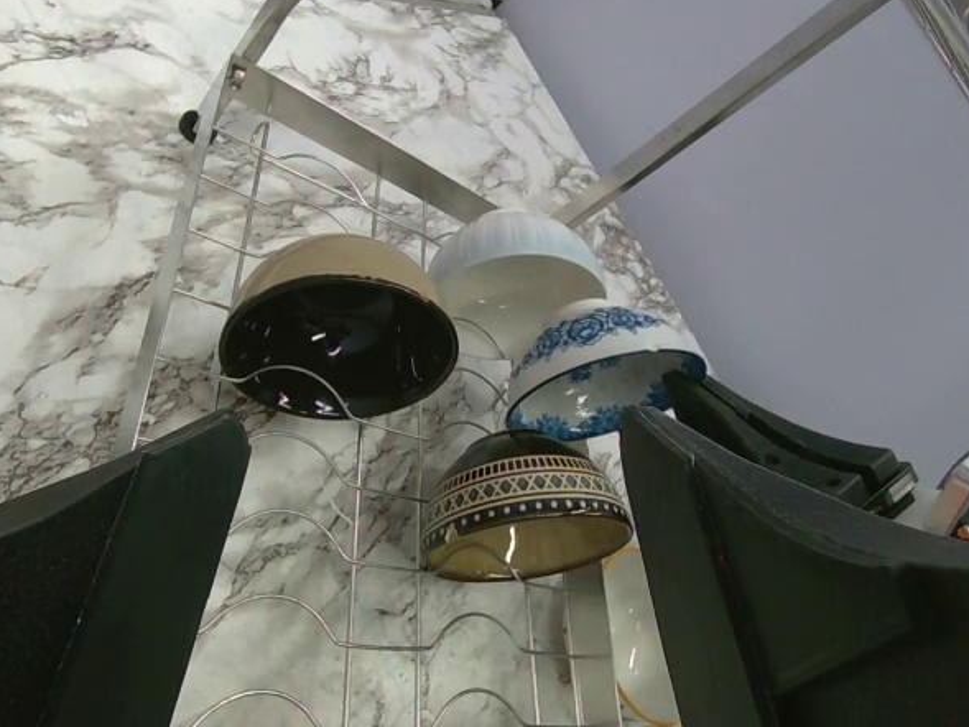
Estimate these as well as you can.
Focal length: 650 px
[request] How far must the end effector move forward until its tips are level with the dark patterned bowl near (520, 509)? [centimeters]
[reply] ~5.0 centimeters
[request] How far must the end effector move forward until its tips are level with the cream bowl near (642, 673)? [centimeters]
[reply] ~3.5 centimeters
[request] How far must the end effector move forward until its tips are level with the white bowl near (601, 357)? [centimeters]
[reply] ~12.5 centimeters
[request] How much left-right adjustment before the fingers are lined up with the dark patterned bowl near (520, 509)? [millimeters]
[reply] 34 millimeters to the right
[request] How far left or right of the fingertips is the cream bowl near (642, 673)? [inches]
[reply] 5.6 inches to the right
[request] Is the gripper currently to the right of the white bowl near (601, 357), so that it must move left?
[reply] no
